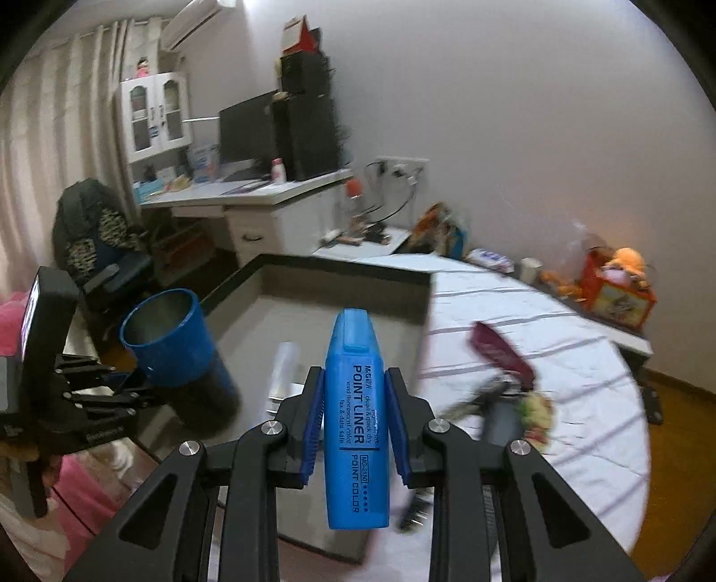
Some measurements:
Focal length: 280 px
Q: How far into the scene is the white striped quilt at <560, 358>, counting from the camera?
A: Estimated at 9.7 in.
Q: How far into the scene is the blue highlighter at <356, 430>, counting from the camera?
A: Estimated at 3.7 in.
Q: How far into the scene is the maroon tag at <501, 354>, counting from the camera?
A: Estimated at 9.7 in.
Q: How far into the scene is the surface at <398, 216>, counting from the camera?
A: Estimated at 48.5 in.
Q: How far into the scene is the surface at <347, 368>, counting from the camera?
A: Estimated at 4.3 in.
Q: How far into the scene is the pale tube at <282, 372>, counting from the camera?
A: Estimated at 9.2 in.
